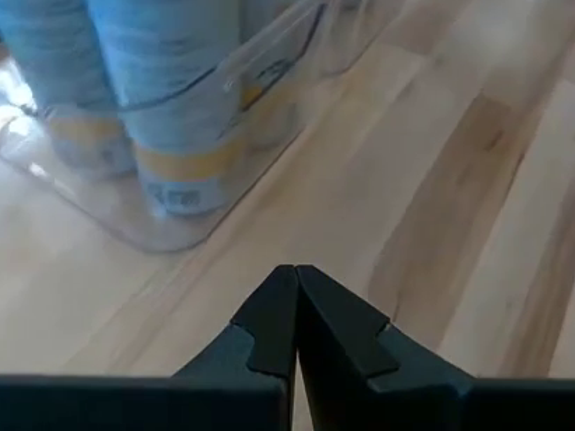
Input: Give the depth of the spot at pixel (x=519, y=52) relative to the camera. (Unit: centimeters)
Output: It's roughly 34.7 cm from the lens.
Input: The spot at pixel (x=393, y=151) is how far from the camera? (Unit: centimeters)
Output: About 28.1 cm.
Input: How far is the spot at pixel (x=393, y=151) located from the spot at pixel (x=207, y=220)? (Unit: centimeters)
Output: 12.1 cm or so.
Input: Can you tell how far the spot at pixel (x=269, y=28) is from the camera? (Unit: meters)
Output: 0.195 m or so.
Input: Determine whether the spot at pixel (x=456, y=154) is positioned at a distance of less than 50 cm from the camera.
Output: Yes
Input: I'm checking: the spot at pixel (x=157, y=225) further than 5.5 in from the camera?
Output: Yes
